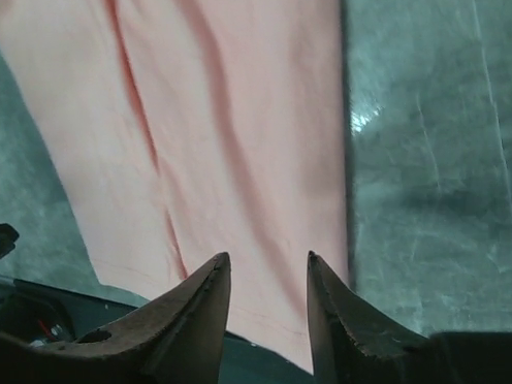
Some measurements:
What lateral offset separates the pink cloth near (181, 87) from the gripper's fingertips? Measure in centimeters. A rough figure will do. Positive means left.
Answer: 4
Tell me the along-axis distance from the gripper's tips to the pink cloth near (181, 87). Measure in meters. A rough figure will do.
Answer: 0.09
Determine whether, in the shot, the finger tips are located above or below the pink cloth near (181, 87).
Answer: below
